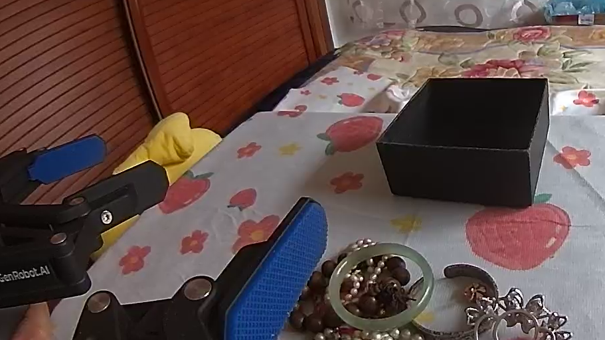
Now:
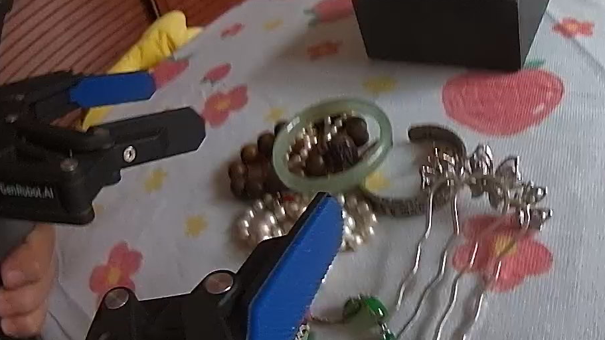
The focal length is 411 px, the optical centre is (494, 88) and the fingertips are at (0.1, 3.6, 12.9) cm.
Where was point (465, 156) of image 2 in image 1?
[498, 293]
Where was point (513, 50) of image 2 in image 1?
[525, 192]
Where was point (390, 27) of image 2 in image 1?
[413, 171]
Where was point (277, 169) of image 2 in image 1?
[336, 310]
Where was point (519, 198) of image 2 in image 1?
[546, 325]
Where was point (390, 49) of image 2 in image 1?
[413, 189]
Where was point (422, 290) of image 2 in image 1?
out of view
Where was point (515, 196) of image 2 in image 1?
[542, 324]
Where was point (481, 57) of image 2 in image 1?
[497, 198]
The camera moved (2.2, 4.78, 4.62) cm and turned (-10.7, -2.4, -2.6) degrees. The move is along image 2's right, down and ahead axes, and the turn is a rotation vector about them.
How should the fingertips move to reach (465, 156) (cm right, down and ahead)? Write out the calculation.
Match in image 1: (498, 293)
Lens distortion: too large to triangulate
Depth ≈ 21.1 cm
Right of the camera = (x - centre x) × depth / focal length = (465 - 494) × 21.1 / 411 = -1.5 cm
Down from the camera = (y - centre y) × depth / focal length = (156 - 88) × 21.1 / 411 = 3.5 cm
Offset = (right, down, depth) - fingertips = (-1.5, 3.5, 21.1) - (0.1, 3.6, 12.9) = (-1.6, -0.1, 8.2) cm
Is that point where the fingertips would close? no
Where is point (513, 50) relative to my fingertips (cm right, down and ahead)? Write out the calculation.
Match in image 1: (525, 192)
Lens distortion: small
Without the rotation = (525, 192) rotated by (10.7, 2.4, 2.6) degrees = (538, 115)
Parallax in y = 115 - 50 = 65 px
Pixels from centre = 115 - 88 = 27 px
Depth = (focal length × move down - pixels from centre × move ahead) / parallax = (411 × 4.78 - 27 × 4.62) / 65 = (1964.58 - 124.74) / 65 = 1839.84 / 65 = 28.3 cm
Right of the camera = (x - centre x) × depth / focal length = (513 - 494) × 28.3 / 411 = 1.3 cm
Down from the camera = (y - centre y) × depth / focal length = (50 - 88) × 28.3 / 411 = -2.6 cm
Offset = (right, down, depth) - fingertips = (1.3, -2.6, 28.3) - (0.1, 3.6, 12.9) = (1.2, -6.2, 15.4) cm
Is that point where the fingertips would close? no
